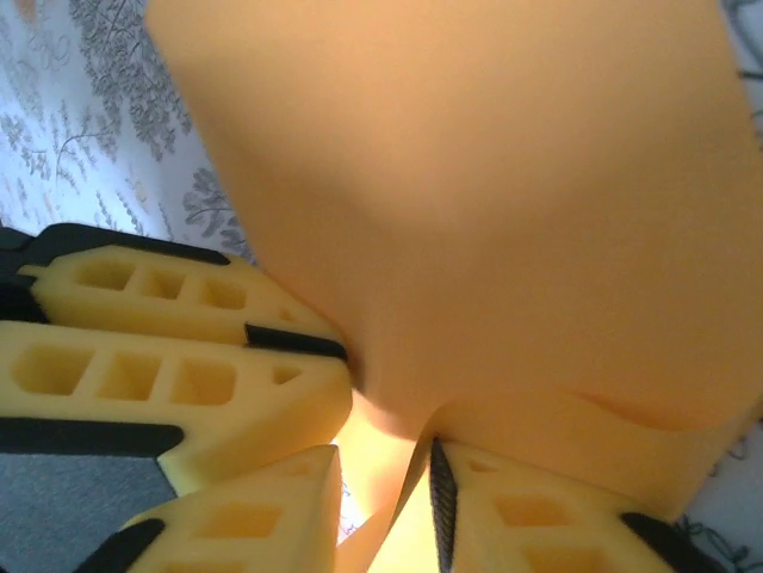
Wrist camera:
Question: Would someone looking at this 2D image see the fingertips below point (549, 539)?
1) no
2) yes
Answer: 1)

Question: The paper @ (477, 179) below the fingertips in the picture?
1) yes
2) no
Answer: 2)

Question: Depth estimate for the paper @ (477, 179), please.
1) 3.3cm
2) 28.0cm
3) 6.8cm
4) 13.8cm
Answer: 3)

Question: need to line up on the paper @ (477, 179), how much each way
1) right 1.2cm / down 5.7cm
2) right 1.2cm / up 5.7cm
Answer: 2)

